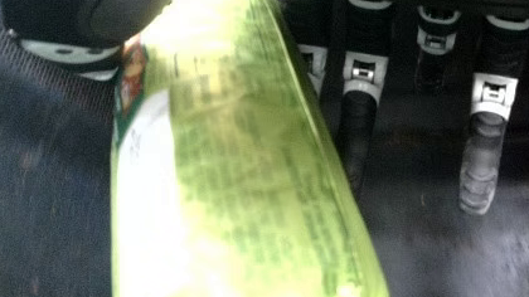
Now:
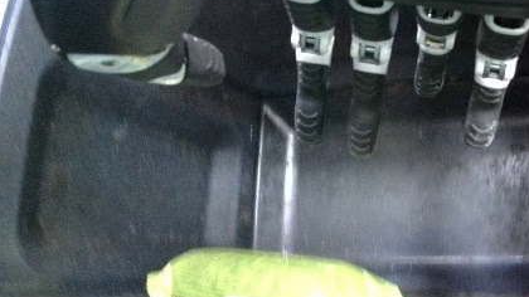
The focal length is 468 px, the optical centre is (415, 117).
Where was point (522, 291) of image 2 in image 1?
out of view
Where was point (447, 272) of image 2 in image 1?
out of view
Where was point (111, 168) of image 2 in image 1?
[13, 202]
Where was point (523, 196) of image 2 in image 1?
out of view
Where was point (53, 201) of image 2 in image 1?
out of view
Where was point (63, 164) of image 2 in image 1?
out of view
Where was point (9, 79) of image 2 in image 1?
out of view
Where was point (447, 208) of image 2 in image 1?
out of view
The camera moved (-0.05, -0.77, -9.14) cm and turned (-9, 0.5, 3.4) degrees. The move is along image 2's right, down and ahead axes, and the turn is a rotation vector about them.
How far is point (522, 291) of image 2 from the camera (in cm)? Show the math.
Same point in image 1: out of view, so can't triangulate
Estimated depth ≈ 35.3 cm
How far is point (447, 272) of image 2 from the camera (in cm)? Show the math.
Same point in image 1: out of view, so can't triangulate
Estimated depth ≈ 38.8 cm
